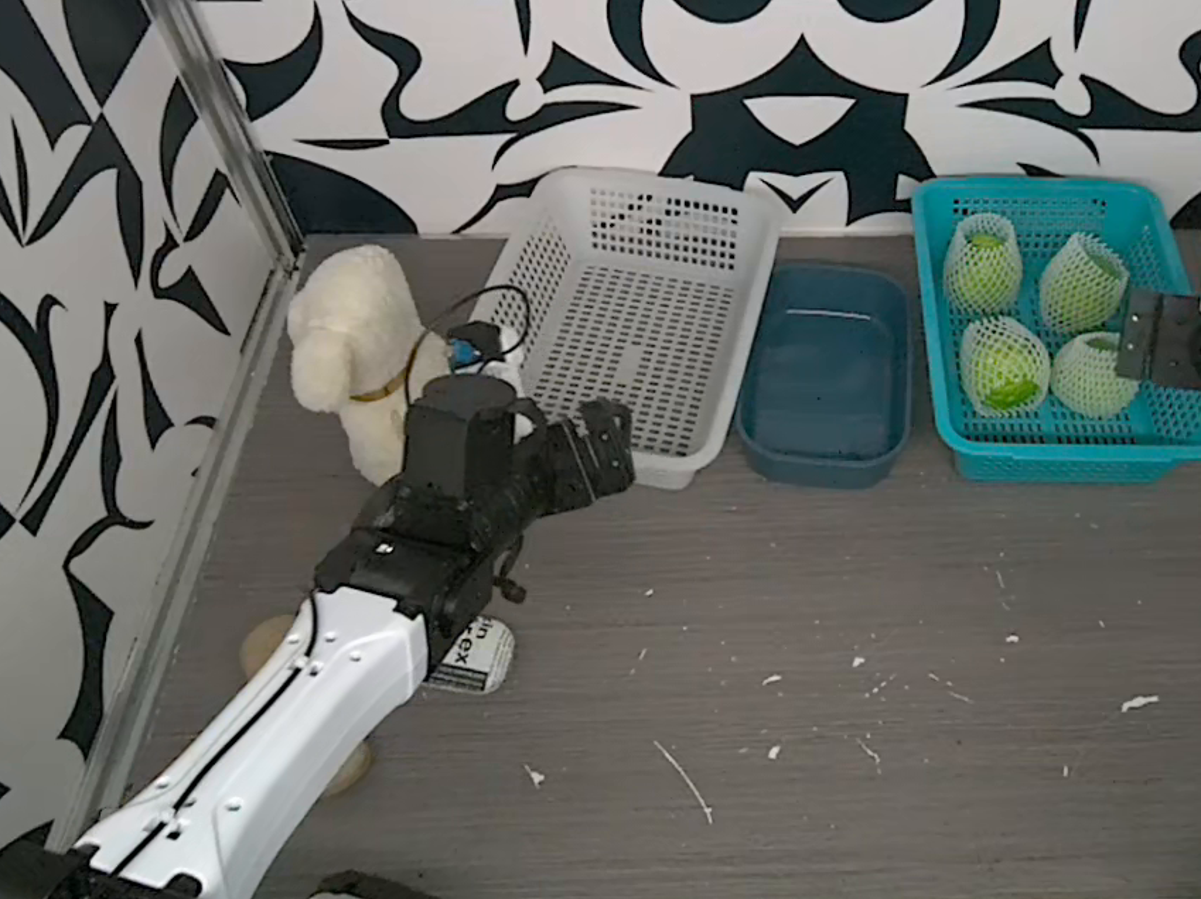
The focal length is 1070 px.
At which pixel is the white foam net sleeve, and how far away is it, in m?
(982, 260), 1.095 m
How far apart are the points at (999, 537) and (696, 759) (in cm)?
34.0
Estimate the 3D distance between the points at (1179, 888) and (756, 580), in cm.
40.8
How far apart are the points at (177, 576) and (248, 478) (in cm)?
11.0
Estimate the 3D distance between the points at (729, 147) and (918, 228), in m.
0.23
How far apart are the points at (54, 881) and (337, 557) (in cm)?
20.8
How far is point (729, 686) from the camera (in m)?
0.91
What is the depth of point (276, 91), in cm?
111.5
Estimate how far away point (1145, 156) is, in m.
1.20
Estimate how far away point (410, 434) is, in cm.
62.3
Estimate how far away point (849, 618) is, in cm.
94.3
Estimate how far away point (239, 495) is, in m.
1.03
